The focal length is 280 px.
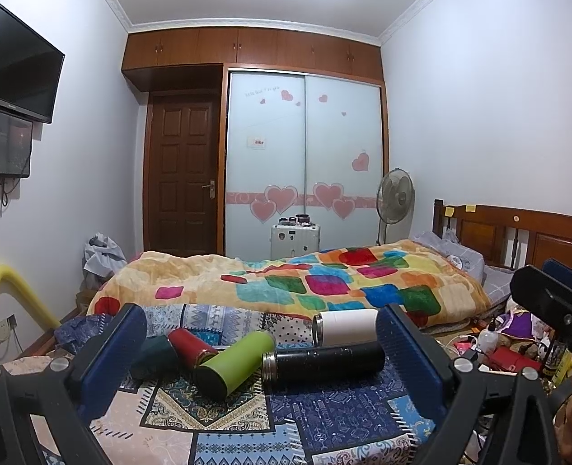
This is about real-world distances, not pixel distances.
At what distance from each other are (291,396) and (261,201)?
2070 millimetres

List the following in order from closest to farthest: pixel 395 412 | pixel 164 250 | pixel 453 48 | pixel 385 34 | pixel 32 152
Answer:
1. pixel 395 412
2. pixel 32 152
3. pixel 453 48
4. pixel 385 34
5. pixel 164 250

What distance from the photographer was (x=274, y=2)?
1.755 metres

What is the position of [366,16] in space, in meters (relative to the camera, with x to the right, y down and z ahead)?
(0.780, -1.936, 1.878)

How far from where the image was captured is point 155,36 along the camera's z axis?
194.1 centimetres

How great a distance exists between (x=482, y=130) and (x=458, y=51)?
59.2 cm

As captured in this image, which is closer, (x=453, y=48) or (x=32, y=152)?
(x=32, y=152)

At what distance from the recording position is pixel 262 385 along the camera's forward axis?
0.413 m

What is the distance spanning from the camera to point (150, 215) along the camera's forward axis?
2790mm

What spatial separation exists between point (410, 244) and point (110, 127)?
2.486 m

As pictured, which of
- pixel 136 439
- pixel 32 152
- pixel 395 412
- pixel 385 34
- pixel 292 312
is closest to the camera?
pixel 136 439

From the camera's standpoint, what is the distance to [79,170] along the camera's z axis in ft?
4.993

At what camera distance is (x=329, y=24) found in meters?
2.102

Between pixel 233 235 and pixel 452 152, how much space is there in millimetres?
1860

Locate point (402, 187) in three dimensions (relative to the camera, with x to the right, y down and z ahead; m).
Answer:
(0.903, -0.340, 1.988)

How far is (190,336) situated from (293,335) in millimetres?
358

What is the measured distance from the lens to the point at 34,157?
0.985 meters

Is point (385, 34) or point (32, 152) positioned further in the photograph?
point (385, 34)

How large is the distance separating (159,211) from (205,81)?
1.481 meters

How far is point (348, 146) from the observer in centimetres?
241.5

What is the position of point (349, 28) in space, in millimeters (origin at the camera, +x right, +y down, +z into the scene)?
(676, -1979, 2136)

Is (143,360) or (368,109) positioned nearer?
(143,360)

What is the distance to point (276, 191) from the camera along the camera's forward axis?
2381mm
